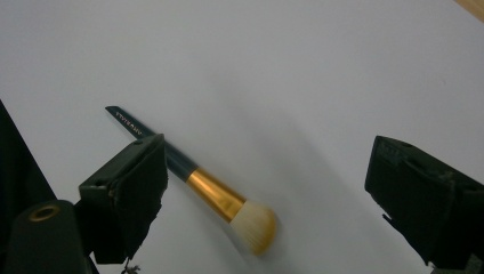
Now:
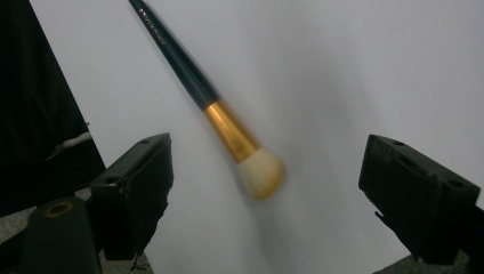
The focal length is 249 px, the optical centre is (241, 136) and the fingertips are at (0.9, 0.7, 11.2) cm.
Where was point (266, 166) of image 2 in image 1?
[257, 213]
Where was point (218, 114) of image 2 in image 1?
[200, 180]
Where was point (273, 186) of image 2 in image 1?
[270, 233]
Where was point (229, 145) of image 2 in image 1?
[216, 206]
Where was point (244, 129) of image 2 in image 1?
[227, 188]
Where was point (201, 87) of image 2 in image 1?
[180, 161]
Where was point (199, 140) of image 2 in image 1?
[187, 212]
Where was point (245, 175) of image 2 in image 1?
[240, 229]
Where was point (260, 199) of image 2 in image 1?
[262, 251]
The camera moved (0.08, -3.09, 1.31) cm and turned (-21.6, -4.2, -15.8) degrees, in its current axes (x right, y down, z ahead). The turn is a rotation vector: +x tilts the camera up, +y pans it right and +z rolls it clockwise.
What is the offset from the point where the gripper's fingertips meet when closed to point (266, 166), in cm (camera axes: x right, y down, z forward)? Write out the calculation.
Match in image 1: (257, 213)
Lens distortion: small
Without the rotation = (257, 213) rotated by (21.6, 4.2, 15.8) degrees = (266, 122)
Parallax in y = 122 − 166 = -44 px
Pixels from centre = 122 − 136 = -14 px
Depth = (focal length × move down − pixels from centre × move ahead) ÷ parallax = (249 × (-3.09) − (-14) × 1.31) ÷ (-44) = (-769.41 − (-18.34)) ÷ (-44) = -751.07 ÷ (-44) = 17.1 cm
Right of the camera = (x − centre x) × depth ÷ focal length = (266 − 241) × 17.1 ÷ 249 = 1.7 cm
Down from the camera = (y − centre y) × depth ÷ focal length = (166 − 136) × 17.1 ÷ 249 = 2.1 cm
From the fingertips = (right, down, depth) − fingertips = (1.7, 2.1, 17.1) − (0.9, 0.7, 11.2) = (0.8, 1.4, 5.9) cm
Between the fingers? no
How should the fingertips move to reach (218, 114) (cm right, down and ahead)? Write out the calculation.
Match in image 1: (200, 180)
Lens distortion: small
Without the rotation = (200, 180) rotated by (21.6, 4.2, 15.8) degrees = (221, 76)
Parallax in y = 76 − 114 = -38 px
Pixels from centre = 76 − 136 = -60 px
Depth = (focal length × move down − pixels from centre × move ahead) ÷ parallax = (249 × (-3.09) − (-60) × 1.31) ÷ (-38) = (-769.41 − (-78.6)) ÷ (-38) = -690.81 ÷ (-38) = 18.2 cm
Right of the camera = (x − centre x) × depth ÷ focal length = (218 − 241) × 18.2 ÷ 249 = -1.7 cm
Down from the camera = (y − centre y) × depth ÷ focal length = (114 − 136) × 18.2 ÷ 249 = -1.6 cm
From the fingertips = (right, down, depth) − fingertips = (-1.7, -1.6, 18.2) − (0.9, 0.7, 11.2) = (-2.6, -2.3, 7.0) cm
Between the fingers? no
